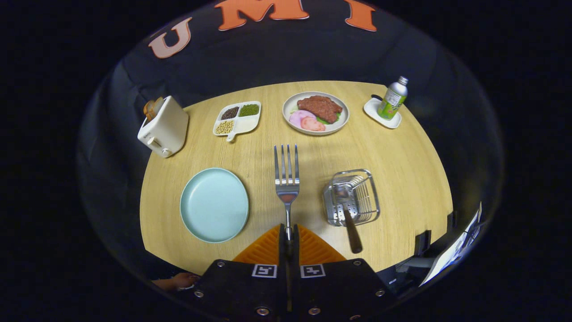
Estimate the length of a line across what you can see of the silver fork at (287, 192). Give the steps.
True size: about 2.3 cm
Opposite edges: (276, 192), (298, 192)
Size in the image = 298 - 276 = 22 px
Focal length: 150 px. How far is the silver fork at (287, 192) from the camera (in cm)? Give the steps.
Depth = focal length * true size / size in the image = 150 * 2.3 / 22 = 15.7 cm
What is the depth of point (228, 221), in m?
0.313
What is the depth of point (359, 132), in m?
0.400
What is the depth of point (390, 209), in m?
0.287
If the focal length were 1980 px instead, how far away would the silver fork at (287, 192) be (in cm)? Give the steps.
Depth = focal length * true size / size in the image = 1980 * 2.3 / 22 = 207.0 cm
